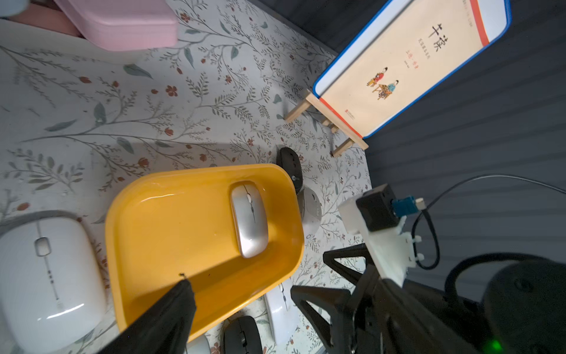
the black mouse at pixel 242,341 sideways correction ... 5.5 cm to the left
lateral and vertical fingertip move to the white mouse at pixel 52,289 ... 19.5 cm to the left; 6.7 cm down
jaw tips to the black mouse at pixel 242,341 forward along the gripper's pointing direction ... 8.6 cm
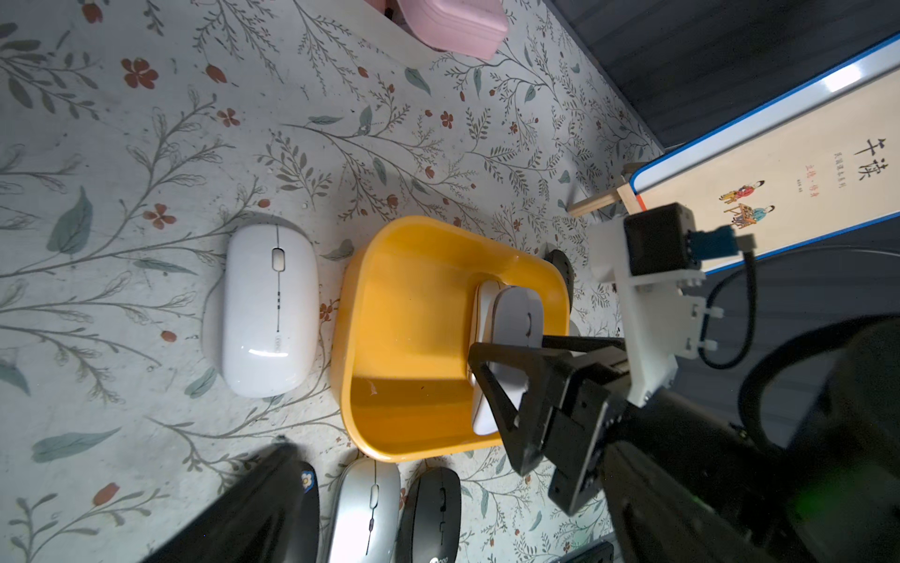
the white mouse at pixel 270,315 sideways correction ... 11.3 cm to the left
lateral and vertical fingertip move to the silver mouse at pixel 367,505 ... 6.3 cm to the left; 16.7 cm down
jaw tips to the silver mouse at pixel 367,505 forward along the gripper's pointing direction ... 8.2 cm
